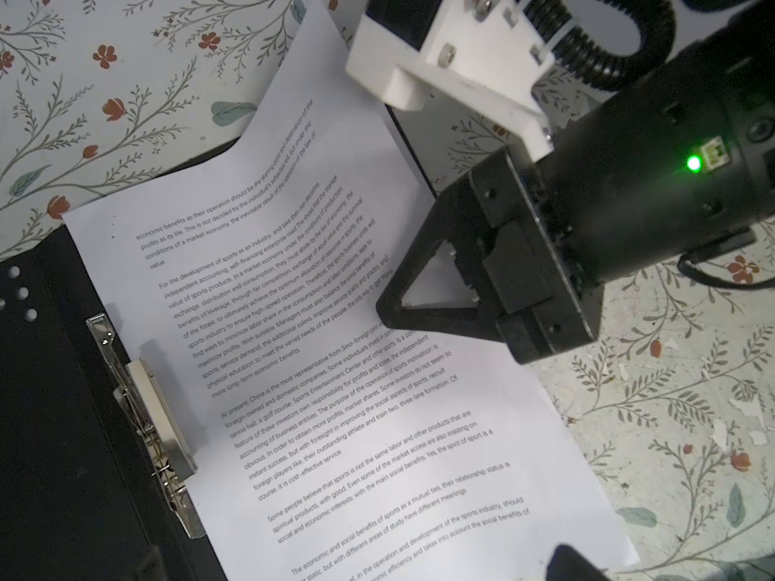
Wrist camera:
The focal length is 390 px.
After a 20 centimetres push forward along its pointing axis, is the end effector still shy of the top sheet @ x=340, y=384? no
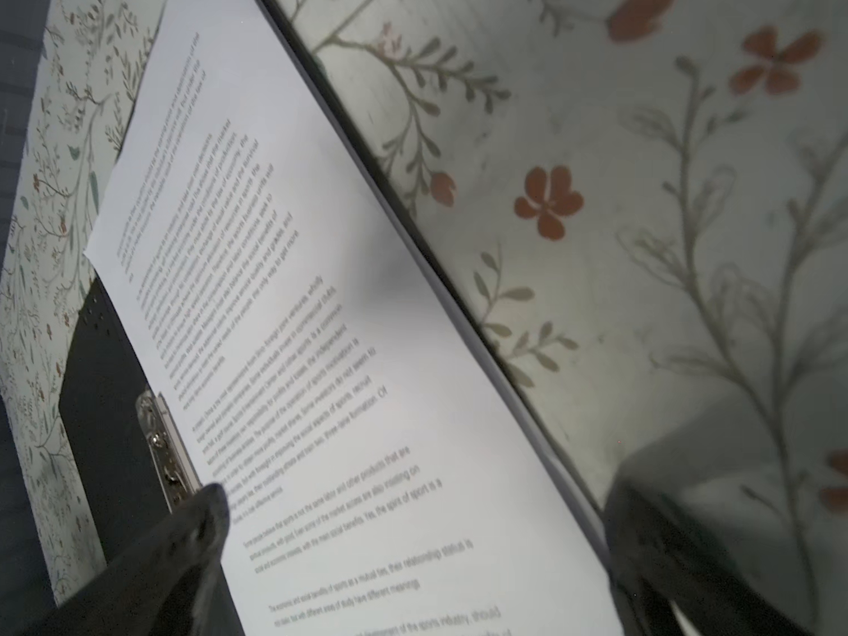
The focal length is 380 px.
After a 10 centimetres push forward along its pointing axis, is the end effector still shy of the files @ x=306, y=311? no
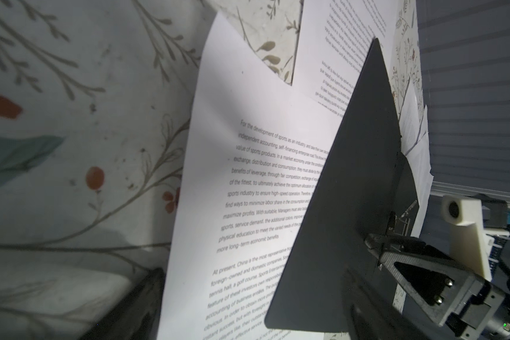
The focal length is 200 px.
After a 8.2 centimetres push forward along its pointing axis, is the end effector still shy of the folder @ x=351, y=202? yes
